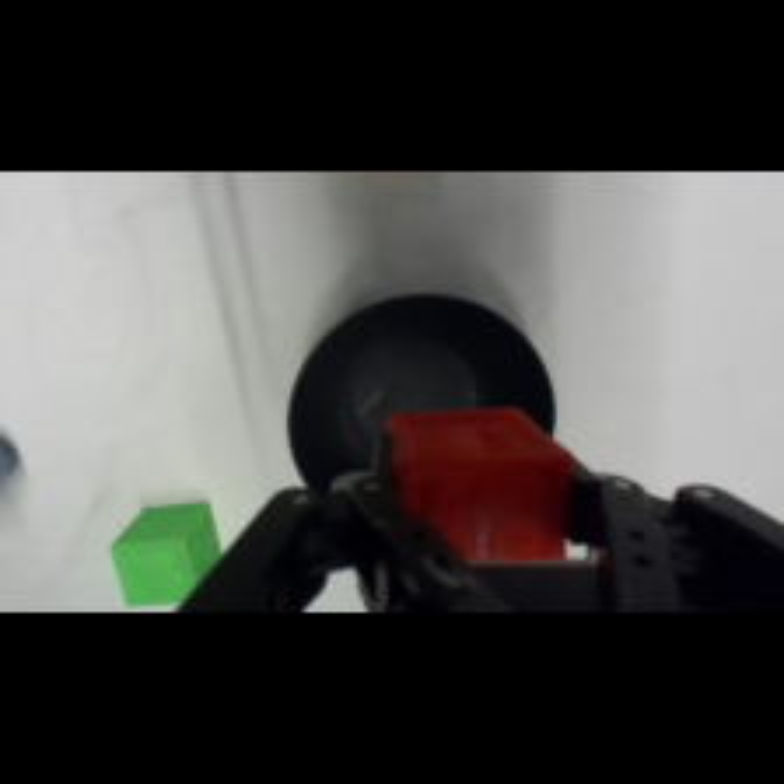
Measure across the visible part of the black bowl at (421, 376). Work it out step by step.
Actual span ≈ 15.9 cm
Opposite edges: (292, 409), (533, 349)
Span in pixels = √((533 - 292)² + (409 - 349)²) = 248 px
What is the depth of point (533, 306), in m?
0.318
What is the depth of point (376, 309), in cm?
25.7
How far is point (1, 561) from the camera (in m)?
0.369
